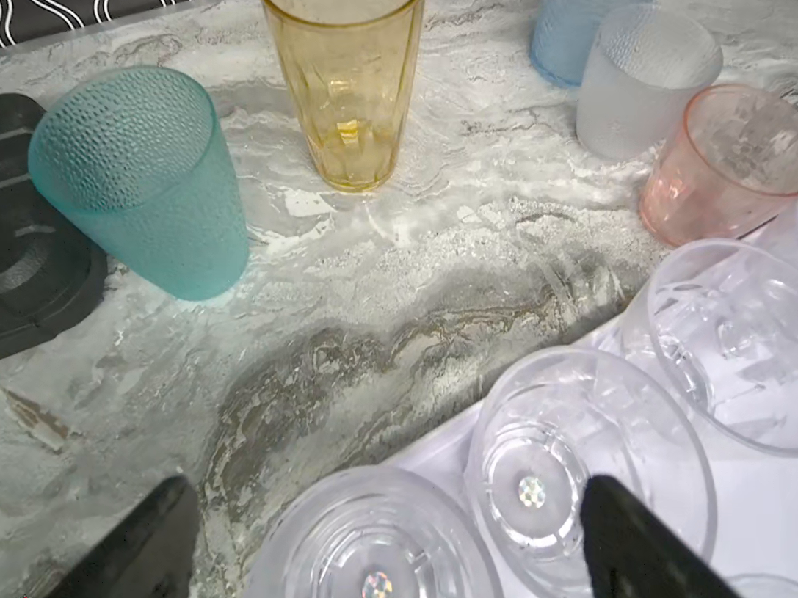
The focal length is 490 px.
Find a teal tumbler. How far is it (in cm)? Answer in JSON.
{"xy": [131, 169], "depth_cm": 26.0}
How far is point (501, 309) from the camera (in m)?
0.30
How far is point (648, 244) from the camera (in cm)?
32.3
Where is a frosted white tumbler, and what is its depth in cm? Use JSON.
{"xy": [655, 56], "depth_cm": 30.9}
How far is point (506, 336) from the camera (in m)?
0.29
